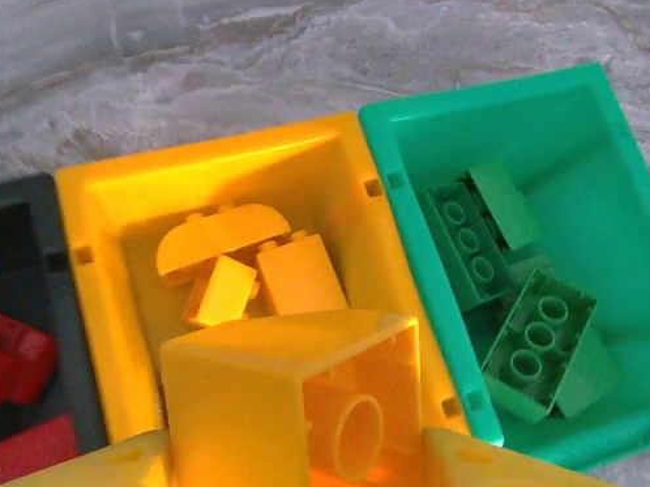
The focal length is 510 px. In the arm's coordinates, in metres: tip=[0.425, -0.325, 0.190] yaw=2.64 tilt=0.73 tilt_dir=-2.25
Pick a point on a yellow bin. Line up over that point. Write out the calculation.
Yellow bin: pixel (206, 165)
Where the gripper would land: (296, 461)
Offset right in the image ≈ -0.022 m
Offset up in the image ≈ 0.100 m
Image right, in the arm's axes = (cos(yaw), sin(yaw)) = (cos(2.64), sin(2.64)) = (-0.877, 0.481)
Image up, in the arm's axes = (-sin(yaw), cos(yaw)) = (-0.481, -0.877)
Move = offset right × image right + offset up × image up = -0.022 × (-0.877, 0.481) + 0.100 × (-0.481, -0.877) = (-0.029, -0.098) m
Goal = tip + move = (0.425, -0.325) + (-0.029, -0.098) = (0.396, -0.423) m
Distance to move = √((-0.029)² + (-0.098)²) = 0.102 m
Already lined up (within 0.02 m)? 0.102 ≥ 0.02, so no
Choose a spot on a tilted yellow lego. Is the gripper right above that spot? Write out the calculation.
Tilted yellow lego: pixel (246, 451)
Where the gripper would land: (296, 461)
Offset right in the image ≈ -0.011 m
Offset up in the image ≈ 0.003 m
Image right, in the arm's axes = (cos(yaw), sin(yaw)) = (cos(2.64), sin(2.64)) = (-0.877, 0.481)
Image up, in the arm's axes = (-sin(yaw), cos(yaw)) = (-0.481, -0.877)
Move = offset right × image right + offset up × image up = -0.011 × (-0.877, 0.481) + 0.003 × (-0.481, -0.877) = (0.008, -0.008) m
Goal = tip + move = (0.425, -0.325) + (0.008, -0.008) = (0.433, -0.333) m
Distance to move = √(0.008² + (-0.008)²) = 0.011 m
Lined up (within 0.02 m)? 0.011 < 0.02, so yes
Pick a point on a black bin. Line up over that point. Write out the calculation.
Black bin: pixel (50, 209)
Where the gripper would land: (296, 461)
Offset right in the image ≈ -0.077 m
Offset up in the image ≈ 0.079 m
Image right, in the arm's axes = (cos(yaw), sin(yaw)) = (cos(2.64), sin(2.64)) = (-0.877, 0.481)
Image up, in the arm's axes = (-sin(yaw), cos(yaw)) = (-0.481, -0.877)
Move = offset right × image right + offset up × image up = -0.077 × (-0.877, 0.481) + 0.079 × (-0.481, -0.877) = (0.030, -0.106) m
Goal = tip + move = (0.425, -0.325) + (0.030, -0.106) = (0.455, -0.431) m
Distance to move = √(0.030² + (-0.106)²) = 0.110 m
Already lined up (within 0.02 m)? 0.110 ≥ 0.02, so no
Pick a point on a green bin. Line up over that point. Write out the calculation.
Green bin: pixel (597, 111)
Where the gripper would land: (296, 461)
Offset right in the image ≈ 0.151 m
Offset up in the image ≈ 0.139 m
Image right, in the arm's axes = (cos(yaw), sin(yaw)) = (cos(2.64), sin(2.64)) = (-0.877, 0.481)
Image up, in the arm's axes = (-sin(yaw), cos(yaw)) = (-0.481, -0.877)
Move = offset right × image right + offset up × image up = 0.151 × (-0.877, 0.481) + 0.139 × (-0.481, -0.877) = (-0.199, -0.049) m
Goal = tip + move = (0.425, -0.325) + (-0.199, -0.049) = (0.226, -0.374) m
Distance to move = √((-0.199)² + (-0.049)²) = 0.205 m
Already lined up (within 0.02 m)? 0.205 ≥ 0.02, so no
